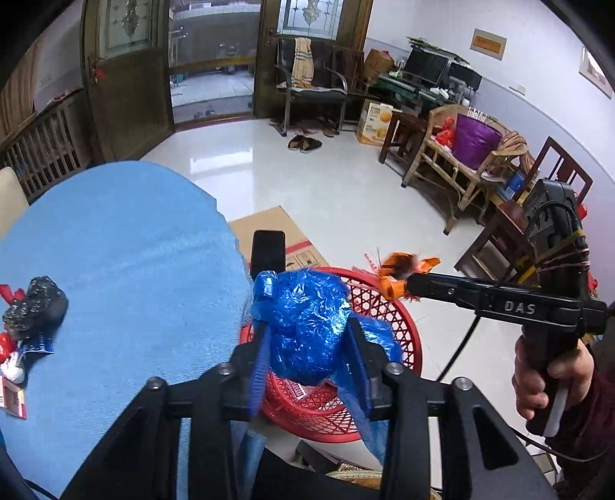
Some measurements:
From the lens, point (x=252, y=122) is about 6.9 feet away.
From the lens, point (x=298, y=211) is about 4.2 feet away.
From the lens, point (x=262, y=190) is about 4.5 feet away.
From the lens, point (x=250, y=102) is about 8.0 feet away.
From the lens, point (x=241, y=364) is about 0.3 feet away.
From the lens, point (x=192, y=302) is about 0.8 feet away.
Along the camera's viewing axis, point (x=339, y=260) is 3.6 feet out.
